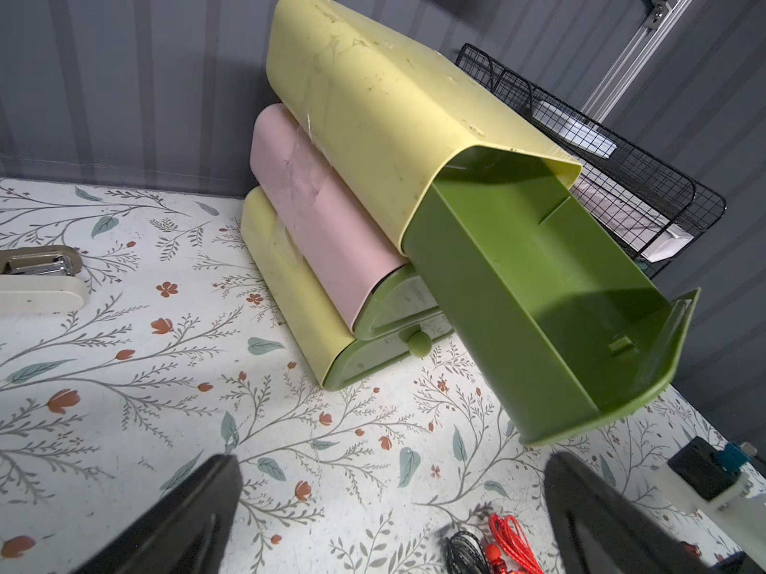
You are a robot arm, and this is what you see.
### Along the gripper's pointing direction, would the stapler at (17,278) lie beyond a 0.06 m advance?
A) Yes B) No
A)

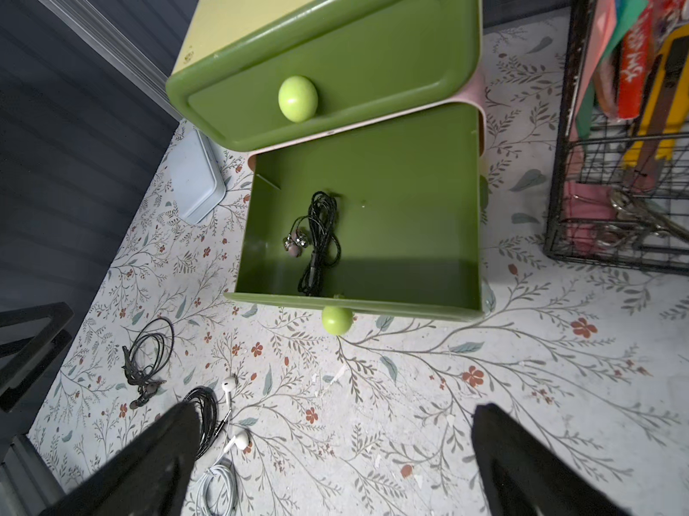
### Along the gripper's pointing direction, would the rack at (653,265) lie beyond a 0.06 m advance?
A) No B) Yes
B)

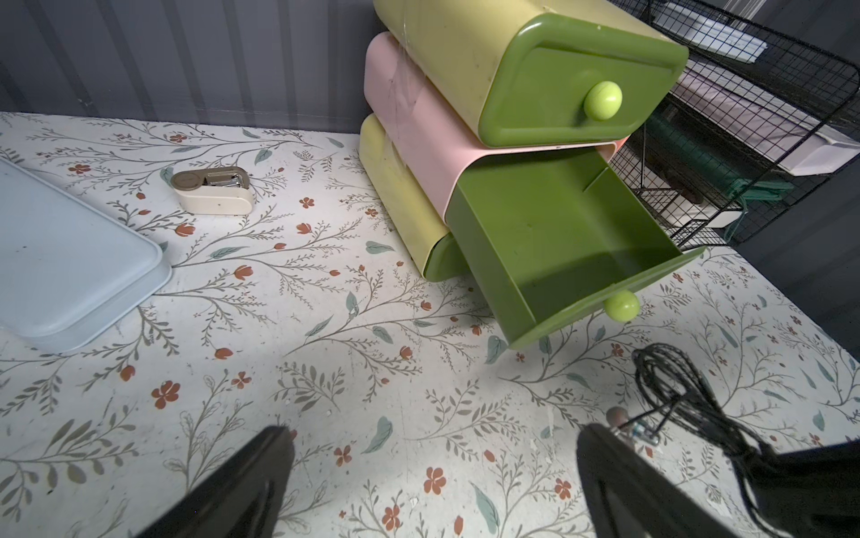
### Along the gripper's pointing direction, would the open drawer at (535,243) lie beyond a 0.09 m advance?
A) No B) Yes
B)

